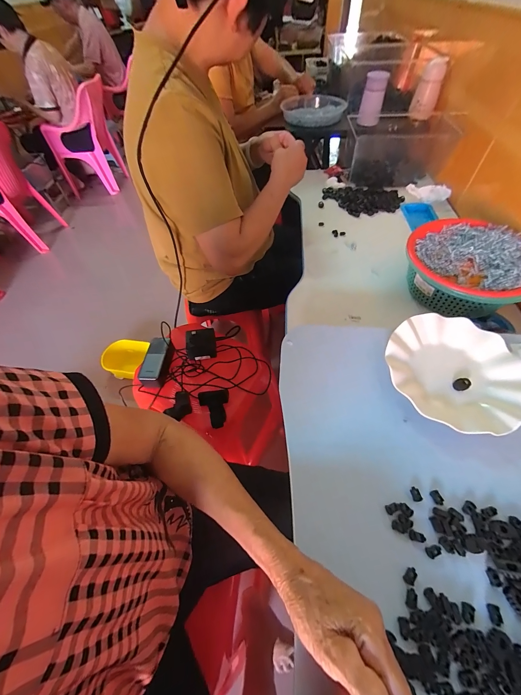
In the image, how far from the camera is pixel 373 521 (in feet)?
0.992

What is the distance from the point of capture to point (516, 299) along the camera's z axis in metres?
0.452

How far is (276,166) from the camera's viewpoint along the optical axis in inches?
23.21

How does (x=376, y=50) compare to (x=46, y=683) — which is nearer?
(x=46, y=683)

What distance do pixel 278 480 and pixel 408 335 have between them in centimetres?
34.3

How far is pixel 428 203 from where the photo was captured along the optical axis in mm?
812

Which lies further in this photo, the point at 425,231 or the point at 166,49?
the point at 425,231

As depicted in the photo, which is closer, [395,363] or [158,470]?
[158,470]

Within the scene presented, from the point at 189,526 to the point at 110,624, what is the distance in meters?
0.162

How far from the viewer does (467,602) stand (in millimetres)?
260

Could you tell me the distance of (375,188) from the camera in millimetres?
848

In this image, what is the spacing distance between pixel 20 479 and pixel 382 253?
2.484ft

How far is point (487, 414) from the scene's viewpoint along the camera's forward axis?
0.350 metres

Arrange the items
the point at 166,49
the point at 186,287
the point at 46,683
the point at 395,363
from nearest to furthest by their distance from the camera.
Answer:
the point at 46,683 < the point at 395,363 < the point at 166,49 < the point at 186,287

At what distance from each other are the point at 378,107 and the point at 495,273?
0.766 m

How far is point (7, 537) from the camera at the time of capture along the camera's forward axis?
6.22 inches

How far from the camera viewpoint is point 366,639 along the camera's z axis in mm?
209

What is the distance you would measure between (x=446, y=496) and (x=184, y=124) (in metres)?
0.694

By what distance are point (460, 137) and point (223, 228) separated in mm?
798

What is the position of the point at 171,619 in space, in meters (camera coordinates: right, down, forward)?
(-0.106, 0.324, 0.316)

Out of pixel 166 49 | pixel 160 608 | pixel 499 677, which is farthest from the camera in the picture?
pixel 166 49

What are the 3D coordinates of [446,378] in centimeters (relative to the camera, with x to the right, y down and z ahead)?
(27.2, 4.5, 38.7)

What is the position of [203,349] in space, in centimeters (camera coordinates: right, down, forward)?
(-15.4, 0.6, 71.6)
